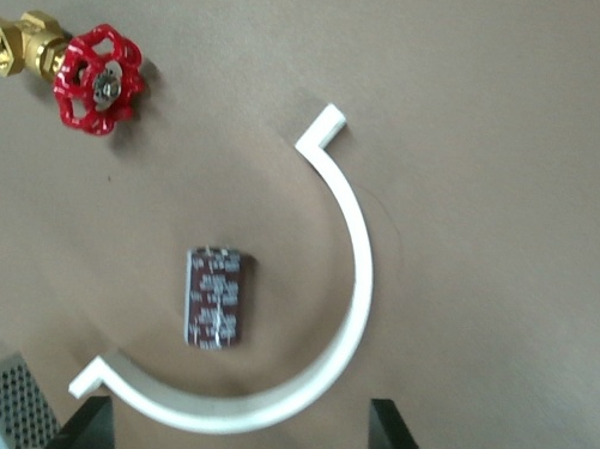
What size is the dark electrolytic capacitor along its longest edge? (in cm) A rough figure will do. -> 5
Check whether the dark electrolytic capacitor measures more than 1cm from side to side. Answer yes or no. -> Yes
